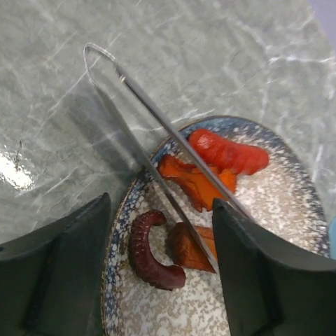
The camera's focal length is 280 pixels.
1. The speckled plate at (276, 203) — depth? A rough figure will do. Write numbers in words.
Twelve inches.
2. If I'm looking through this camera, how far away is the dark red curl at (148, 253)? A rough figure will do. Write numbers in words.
Seven inches.
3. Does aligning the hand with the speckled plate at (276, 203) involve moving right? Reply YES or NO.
YES.
